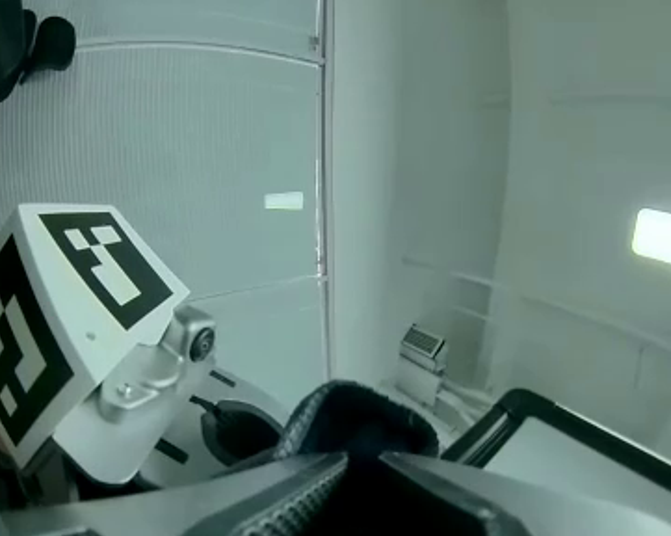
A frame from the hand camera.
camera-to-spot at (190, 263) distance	1.28 metres
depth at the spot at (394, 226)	1.81 metres
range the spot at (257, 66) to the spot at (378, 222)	1.07 metres
